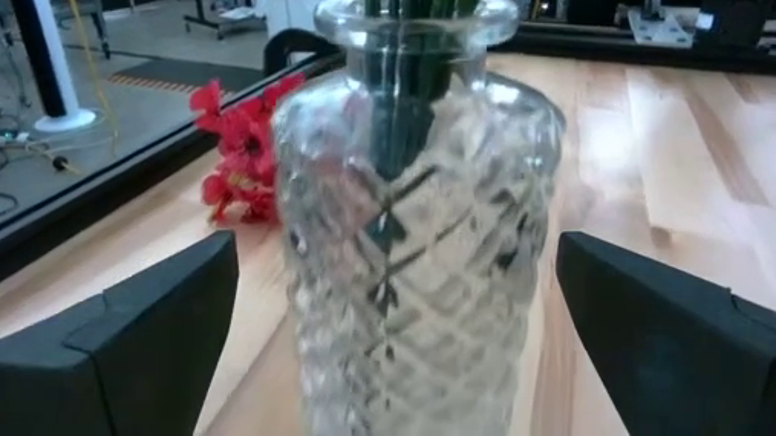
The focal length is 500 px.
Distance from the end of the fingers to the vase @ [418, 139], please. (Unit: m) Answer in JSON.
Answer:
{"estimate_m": 0.039}
